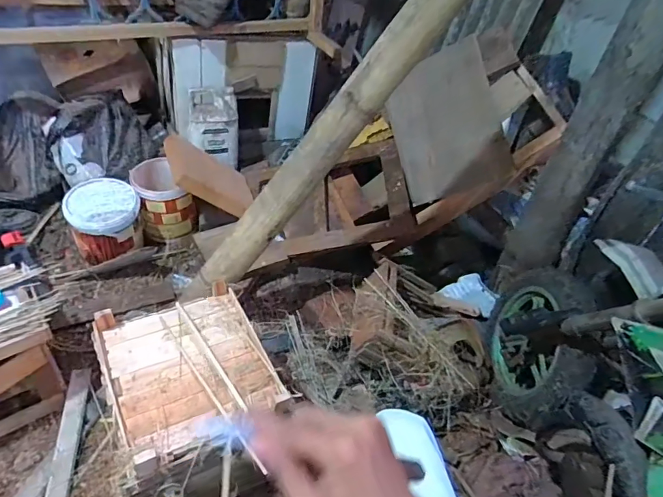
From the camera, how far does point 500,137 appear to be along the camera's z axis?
1.19m

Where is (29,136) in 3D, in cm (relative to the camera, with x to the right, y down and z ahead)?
(-89.7, -33.1, 124.5)

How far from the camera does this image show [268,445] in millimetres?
304

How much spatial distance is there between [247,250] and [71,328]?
497 millimetres

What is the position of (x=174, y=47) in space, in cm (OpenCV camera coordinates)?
(-47.7, -60.8, 130.2)

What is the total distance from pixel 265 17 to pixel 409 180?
0.71 m

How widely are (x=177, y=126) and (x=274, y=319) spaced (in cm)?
81.4

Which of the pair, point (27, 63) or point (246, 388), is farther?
point (27, 63)

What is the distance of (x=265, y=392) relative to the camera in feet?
2.28

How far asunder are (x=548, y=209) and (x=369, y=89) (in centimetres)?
60.8

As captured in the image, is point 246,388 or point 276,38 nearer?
point 246,388

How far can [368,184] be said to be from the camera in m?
1.36

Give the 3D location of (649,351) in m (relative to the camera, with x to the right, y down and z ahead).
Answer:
(0.442, 0.144, 0.647)

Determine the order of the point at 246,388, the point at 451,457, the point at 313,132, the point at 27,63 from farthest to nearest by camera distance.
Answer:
the point at 27,63
the point at 451,457
the point at 313,132
the point at 246,388

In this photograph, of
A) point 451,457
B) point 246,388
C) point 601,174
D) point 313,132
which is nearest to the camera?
point 246,388

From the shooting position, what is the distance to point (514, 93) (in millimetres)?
1186

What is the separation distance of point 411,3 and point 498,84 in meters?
0.54

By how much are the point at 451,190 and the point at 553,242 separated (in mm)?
287

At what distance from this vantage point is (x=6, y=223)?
1.17m

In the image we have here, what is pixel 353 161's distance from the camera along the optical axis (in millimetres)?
1374

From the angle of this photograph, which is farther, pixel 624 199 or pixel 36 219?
pixel 36 219

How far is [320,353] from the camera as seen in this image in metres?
1.04

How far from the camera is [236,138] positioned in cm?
147.3
